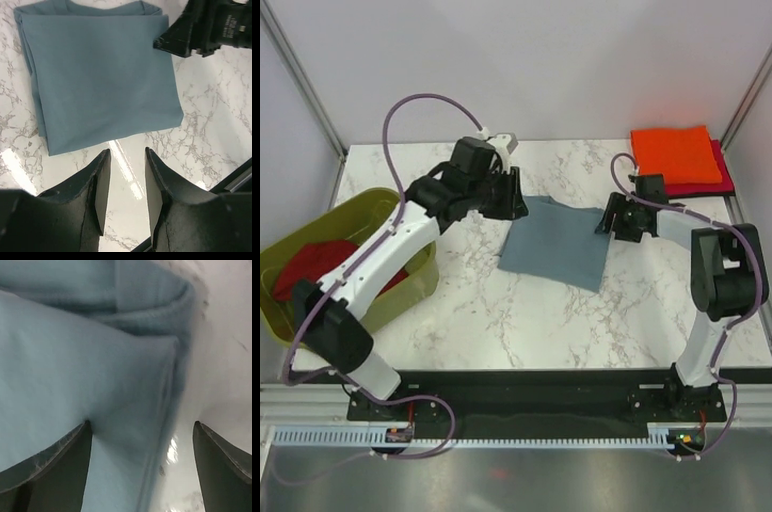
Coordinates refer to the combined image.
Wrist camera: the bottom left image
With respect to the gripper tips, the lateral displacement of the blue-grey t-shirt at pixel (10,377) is 0.077m to the left.
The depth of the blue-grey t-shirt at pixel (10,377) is 0.164m.
